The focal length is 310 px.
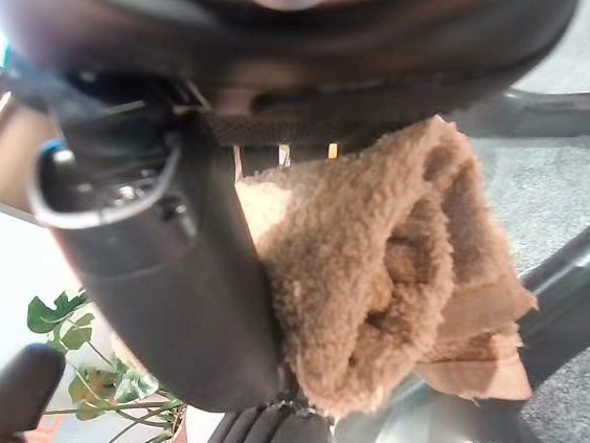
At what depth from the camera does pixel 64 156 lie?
60 millimetres

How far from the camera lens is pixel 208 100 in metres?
0.060

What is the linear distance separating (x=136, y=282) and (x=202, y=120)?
3.5cm

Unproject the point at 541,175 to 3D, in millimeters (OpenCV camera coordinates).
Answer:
(476, -89, 650)

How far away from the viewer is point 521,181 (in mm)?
673

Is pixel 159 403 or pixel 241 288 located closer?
pixel 241 288

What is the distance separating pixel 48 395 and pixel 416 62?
0.593 ft

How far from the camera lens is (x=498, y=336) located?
106mm

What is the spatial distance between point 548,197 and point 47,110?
0.766m

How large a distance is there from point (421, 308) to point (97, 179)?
73 millimetres

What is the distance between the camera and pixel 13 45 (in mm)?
47

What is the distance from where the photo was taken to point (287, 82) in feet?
0.186

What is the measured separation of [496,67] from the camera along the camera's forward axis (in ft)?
0.177

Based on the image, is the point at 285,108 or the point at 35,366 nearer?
the point at 285,108

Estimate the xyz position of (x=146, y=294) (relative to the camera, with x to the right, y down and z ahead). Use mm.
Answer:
(-31, 15, 64)

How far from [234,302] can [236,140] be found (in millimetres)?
37

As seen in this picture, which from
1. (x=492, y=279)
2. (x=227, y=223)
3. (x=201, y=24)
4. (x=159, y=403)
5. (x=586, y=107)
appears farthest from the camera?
(x=159, y=403)

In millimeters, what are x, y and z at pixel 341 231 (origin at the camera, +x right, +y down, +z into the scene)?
(10, 2, 72)

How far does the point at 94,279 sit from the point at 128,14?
1.84 inches

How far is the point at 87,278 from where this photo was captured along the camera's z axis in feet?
0.202

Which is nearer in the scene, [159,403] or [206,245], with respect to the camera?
[206,245]

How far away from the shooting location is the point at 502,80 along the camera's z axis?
0.187 feet

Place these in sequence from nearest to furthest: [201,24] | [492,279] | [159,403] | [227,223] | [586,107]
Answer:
[201,24]
[227,223]
[492,279]
[586,107]
[159,403]
